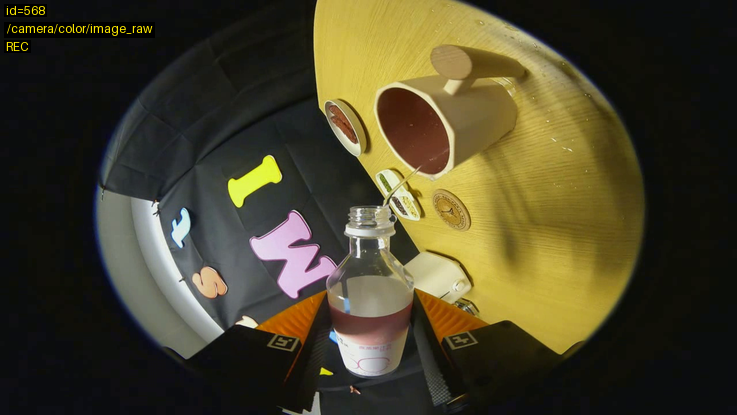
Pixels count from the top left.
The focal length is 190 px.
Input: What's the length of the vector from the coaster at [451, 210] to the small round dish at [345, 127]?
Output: Straight line: 0.377 meters.
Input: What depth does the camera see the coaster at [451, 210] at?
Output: Depth: 0.325 meters.
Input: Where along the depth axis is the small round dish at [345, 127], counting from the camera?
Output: Depth: 0.471 meters.
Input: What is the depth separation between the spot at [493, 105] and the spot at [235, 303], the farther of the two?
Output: Approximately 0.595 meters.
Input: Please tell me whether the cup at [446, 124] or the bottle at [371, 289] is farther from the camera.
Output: The bottle is further.
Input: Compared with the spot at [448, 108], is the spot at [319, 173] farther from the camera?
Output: yes
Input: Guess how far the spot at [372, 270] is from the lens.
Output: 0.110 meters.
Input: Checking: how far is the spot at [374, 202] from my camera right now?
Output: Maybe 0.738 meters.
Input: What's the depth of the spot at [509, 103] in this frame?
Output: Roughly 0.080 meters from the viewpoint.
